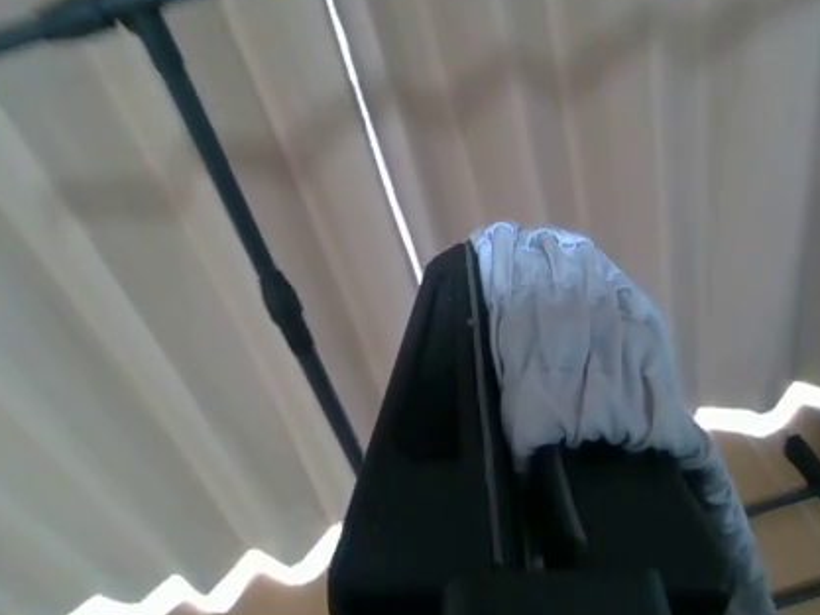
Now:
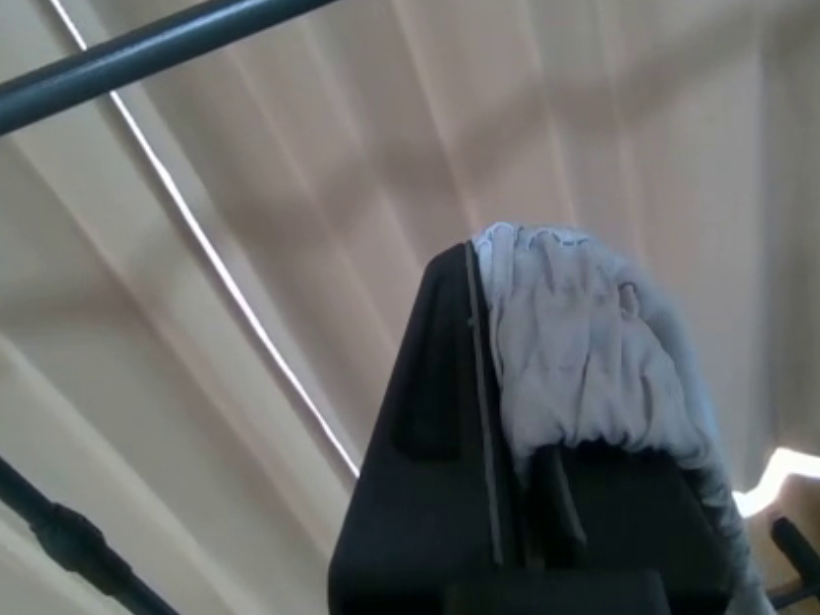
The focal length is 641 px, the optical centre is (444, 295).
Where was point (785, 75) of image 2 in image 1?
out of view
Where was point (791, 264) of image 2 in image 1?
out of view
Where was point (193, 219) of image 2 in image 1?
[360, 92]
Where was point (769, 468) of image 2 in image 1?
[786, 396]
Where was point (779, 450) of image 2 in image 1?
[796, 383]
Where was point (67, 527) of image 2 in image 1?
[287, 287]
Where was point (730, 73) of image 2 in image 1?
[800, 16]
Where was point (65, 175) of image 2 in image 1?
[263, 44]
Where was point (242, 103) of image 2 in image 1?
out of view
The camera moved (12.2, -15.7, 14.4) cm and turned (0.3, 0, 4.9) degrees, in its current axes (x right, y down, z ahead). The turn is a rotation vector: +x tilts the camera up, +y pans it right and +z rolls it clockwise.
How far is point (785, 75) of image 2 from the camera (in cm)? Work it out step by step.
In image 1: out of view, so can't triangulate
Estimated depth ~ 68.6 cm
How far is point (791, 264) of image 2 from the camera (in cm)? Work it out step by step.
In image 1: out of view, so can't triangulate
Estimated depth ~ 84.0 cm
